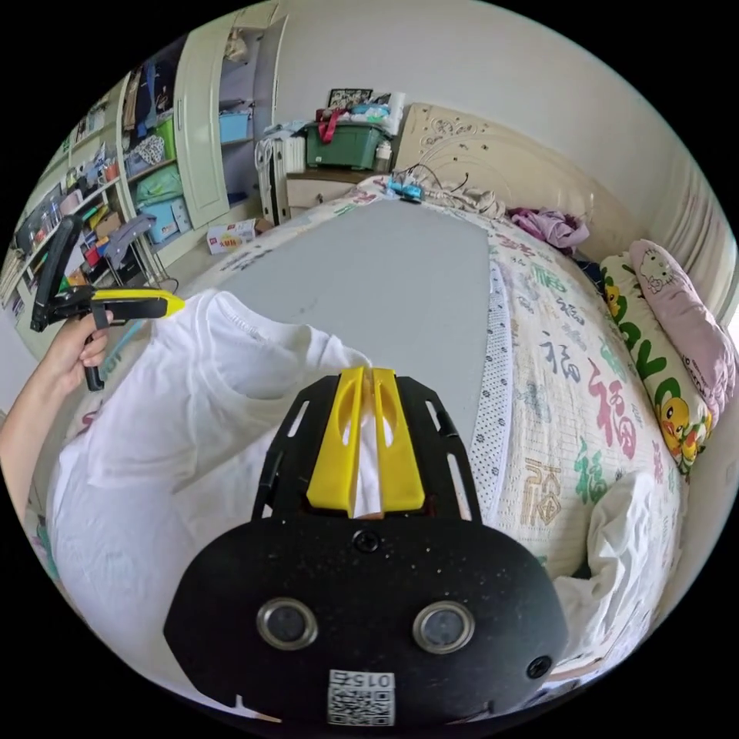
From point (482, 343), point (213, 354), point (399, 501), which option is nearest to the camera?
point (399, 501)

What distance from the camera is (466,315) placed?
33.9 centimetres

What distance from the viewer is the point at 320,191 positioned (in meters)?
0.988

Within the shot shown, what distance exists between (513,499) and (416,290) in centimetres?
34.4

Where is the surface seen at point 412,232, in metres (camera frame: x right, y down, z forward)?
(0.122, -0.395, 0.525)

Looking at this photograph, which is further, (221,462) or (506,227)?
(506,227)

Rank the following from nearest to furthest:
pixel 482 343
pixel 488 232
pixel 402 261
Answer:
pixel 482 343
pixel 402 261
pixel 488 232

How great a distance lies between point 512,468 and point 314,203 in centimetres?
152.2

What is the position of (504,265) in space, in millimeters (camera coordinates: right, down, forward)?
(400, -322, 519)

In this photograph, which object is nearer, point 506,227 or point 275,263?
point 275,263

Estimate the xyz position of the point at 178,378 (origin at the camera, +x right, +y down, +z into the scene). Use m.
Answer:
(-0.248, 0.005, 0.216)

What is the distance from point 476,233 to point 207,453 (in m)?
0.935

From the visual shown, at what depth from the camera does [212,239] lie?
115.6 cm

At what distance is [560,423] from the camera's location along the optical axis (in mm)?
246

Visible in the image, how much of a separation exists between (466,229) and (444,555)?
0.902 m

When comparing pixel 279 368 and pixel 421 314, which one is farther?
pixel 421 314

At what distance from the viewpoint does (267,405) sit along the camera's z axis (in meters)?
0.212

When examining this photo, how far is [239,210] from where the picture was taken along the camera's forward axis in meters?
1.503

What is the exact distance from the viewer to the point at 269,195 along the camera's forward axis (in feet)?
3.761

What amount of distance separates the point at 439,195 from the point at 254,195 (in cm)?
192.2

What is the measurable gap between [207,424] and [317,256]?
36.4 centimetres

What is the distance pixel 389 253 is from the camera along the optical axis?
42.9 centimetres

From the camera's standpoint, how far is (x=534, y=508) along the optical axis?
180 mm
